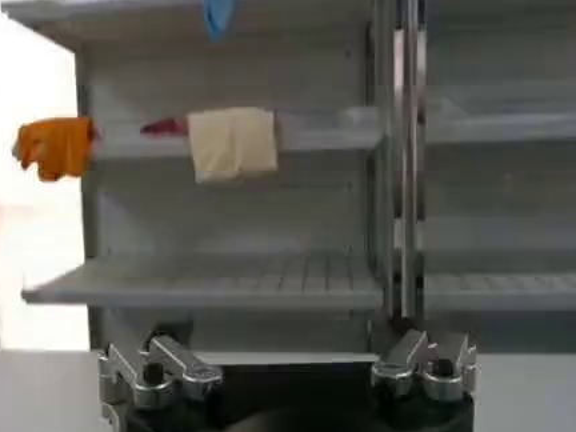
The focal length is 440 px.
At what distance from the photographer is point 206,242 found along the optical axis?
1.415 meters

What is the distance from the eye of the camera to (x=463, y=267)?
3.837 ft

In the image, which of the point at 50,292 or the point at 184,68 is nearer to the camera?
the point at 50,292

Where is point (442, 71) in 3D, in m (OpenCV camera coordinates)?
(0.450, -0.422, 1.322)

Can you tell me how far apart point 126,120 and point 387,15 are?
0.909 meters

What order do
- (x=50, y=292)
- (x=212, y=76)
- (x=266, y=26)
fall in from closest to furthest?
(x=50, y=292) < (x=266, y=26) < (x=212, y=76)

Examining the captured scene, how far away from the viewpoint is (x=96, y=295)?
3.521ft

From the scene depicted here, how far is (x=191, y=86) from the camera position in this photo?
4.568 feet

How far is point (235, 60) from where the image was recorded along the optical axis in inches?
53.86

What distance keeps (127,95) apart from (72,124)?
40.9 centimetres

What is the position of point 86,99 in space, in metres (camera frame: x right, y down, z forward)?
(-0.659, -0.379, 1.425)

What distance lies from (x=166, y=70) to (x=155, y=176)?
0.336 meters

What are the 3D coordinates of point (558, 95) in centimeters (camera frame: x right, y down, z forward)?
(77.6, -34.6, 130.1)

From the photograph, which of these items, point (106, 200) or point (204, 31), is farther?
point (106, 200)

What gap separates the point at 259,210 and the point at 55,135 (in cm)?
60.7

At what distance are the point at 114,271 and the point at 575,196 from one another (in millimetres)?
1352

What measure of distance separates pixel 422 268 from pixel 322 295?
24.8 centimetres

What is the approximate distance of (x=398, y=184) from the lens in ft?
2.802

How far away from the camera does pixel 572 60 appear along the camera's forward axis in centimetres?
128.6

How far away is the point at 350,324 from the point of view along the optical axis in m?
1.364

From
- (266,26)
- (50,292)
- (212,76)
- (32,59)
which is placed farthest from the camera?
(32,59)

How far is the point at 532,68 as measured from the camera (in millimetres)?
1298

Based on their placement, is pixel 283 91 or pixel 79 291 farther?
pixel 283 91
